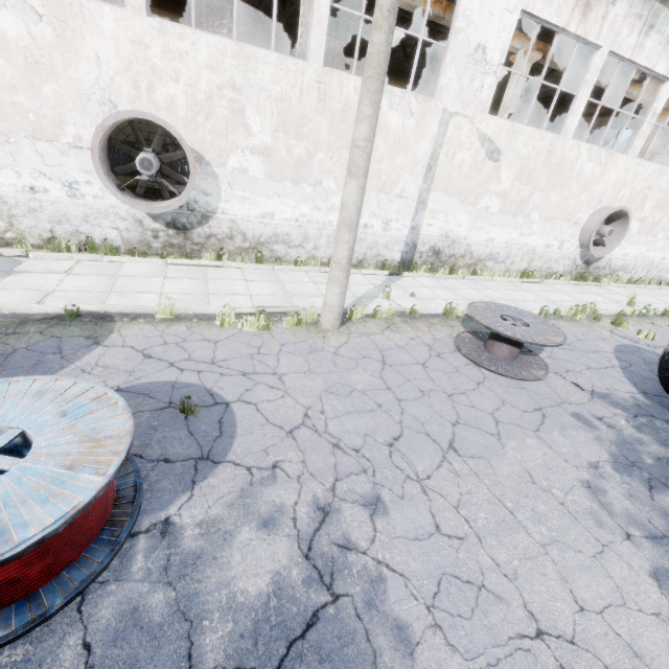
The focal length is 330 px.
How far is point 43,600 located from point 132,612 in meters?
0.67

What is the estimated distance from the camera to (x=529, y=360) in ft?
25.2

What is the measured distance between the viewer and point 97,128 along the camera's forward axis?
747cm

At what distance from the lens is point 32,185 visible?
26.5 ft

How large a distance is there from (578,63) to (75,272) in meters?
20.2

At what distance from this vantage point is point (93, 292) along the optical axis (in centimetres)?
718

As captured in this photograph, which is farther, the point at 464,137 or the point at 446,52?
the point at 464,137

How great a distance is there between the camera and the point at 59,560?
2.68 meters

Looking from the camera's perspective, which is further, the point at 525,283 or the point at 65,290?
the point at 525,283

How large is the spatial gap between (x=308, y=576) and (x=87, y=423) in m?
2.47

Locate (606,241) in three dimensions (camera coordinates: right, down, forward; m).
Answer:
(12.74, -4.33, 15.65)

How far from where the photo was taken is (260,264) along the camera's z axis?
10164 millimetres

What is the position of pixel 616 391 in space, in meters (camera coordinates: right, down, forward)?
(6.03, 1.22, 7.16)

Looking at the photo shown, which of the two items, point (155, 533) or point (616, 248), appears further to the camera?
point (616, 248)

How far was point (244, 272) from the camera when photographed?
9.78m

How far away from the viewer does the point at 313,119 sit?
9.36 m

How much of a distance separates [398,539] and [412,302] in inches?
282

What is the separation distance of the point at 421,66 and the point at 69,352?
2879cm

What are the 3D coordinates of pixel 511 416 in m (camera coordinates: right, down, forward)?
(3.04, 1.41, 5.75)

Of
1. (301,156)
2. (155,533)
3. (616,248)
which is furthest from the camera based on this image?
(616,248)

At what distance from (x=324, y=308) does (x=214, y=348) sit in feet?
8.11

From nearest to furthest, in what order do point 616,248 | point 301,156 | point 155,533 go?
point 155,533
point 301,156
point 616,248

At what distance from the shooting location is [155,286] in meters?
7.92
